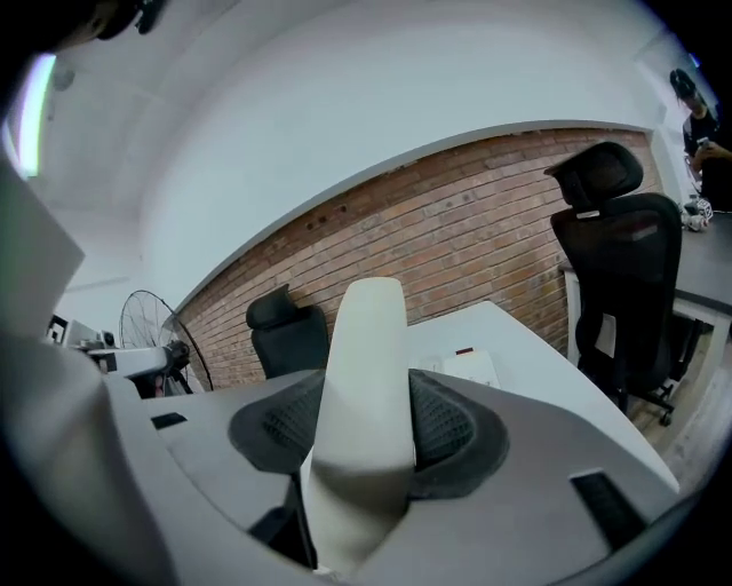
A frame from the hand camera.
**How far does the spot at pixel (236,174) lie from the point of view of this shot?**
~728 mm.

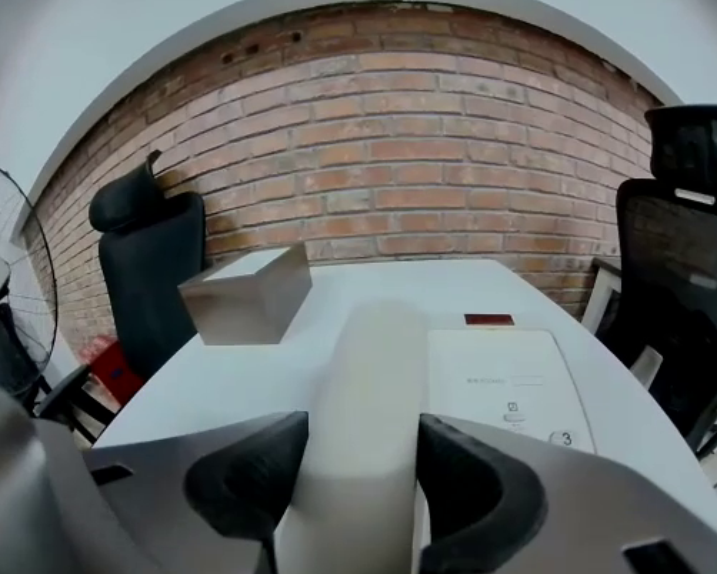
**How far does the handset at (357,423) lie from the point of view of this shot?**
~79 mm.

